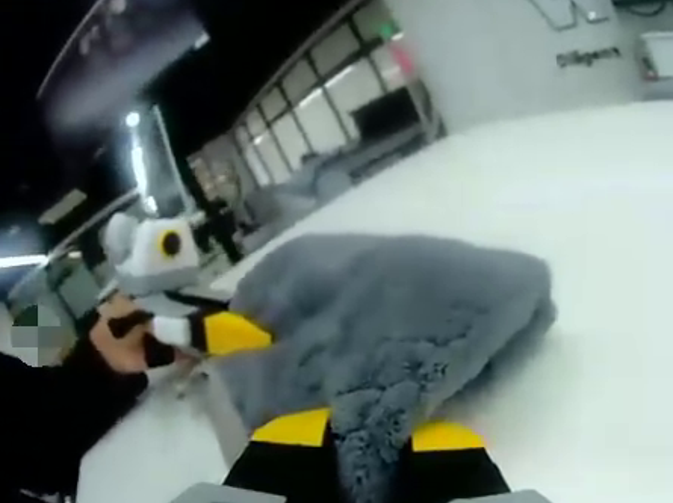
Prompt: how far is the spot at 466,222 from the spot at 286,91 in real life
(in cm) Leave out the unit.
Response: 519.0

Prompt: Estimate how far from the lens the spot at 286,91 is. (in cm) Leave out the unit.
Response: 471.8

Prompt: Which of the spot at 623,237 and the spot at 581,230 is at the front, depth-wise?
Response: spot at 623,237

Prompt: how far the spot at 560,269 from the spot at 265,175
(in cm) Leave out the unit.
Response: 641.3

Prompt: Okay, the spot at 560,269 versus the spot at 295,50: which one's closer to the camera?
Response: spot at 560,269

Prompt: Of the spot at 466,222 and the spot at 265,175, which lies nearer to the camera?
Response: spot at 466,222

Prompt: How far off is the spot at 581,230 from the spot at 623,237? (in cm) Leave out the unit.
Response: 4.1

